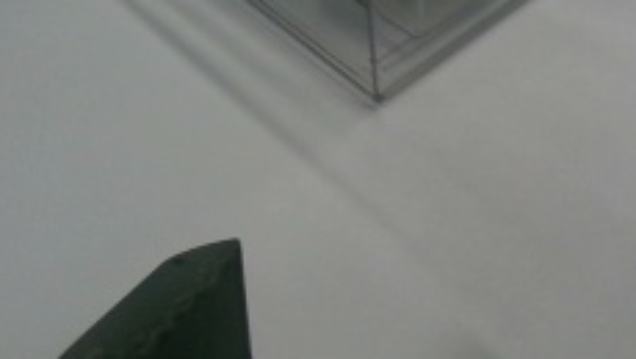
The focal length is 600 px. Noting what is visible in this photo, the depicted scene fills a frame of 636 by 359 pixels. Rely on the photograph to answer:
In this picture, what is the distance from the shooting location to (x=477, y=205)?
0.169 meters

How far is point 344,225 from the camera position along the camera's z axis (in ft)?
0.563

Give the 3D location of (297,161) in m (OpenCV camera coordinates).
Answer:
(-0.005, -0.005, 0.188)

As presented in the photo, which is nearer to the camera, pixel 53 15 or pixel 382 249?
pixel 382 249

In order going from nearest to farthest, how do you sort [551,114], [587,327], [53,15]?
[587,327]
[551,114]
[53,15]

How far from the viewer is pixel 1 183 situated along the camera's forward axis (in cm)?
19.8

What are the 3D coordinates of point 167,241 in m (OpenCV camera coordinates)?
(-0.041, 0.018, 0.177)

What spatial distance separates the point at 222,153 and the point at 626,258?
123 millimetres

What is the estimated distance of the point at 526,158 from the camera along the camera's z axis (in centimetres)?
17.6

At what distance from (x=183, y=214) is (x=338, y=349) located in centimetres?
6.2

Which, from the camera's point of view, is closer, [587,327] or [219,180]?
[587,327]

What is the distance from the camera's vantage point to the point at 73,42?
23.4cm

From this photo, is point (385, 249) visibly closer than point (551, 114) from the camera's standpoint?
Yes

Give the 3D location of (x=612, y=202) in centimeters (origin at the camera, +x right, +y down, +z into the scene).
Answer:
(8.5, 0.6, 16.3)

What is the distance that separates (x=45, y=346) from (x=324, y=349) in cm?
7.1

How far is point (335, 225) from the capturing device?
17.2 cm

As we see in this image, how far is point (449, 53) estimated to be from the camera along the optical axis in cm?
20.5

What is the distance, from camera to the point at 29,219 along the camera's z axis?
18.9 cm

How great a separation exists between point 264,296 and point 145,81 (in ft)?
0.309

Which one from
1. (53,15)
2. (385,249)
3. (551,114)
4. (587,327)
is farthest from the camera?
(53,15)

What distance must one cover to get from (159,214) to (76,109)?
0.055 m

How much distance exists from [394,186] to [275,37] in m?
0.078

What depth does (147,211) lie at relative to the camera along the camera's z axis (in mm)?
184
